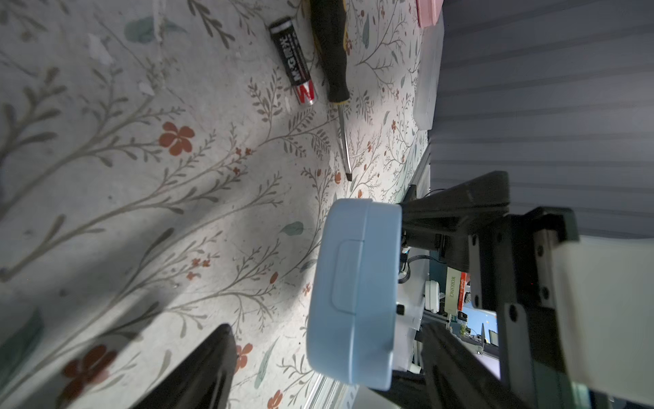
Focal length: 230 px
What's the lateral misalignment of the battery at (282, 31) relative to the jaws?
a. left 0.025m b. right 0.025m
a. left 0.025m
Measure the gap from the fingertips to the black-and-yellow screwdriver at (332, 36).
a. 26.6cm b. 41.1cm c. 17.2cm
c. 17.2cm
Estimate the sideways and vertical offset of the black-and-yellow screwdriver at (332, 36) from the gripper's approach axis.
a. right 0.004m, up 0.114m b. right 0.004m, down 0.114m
a. right 0.004m, up 0.114m
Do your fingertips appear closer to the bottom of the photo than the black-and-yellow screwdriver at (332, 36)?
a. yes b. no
a. yes
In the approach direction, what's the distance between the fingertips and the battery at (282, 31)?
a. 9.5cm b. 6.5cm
a. 9.5cm
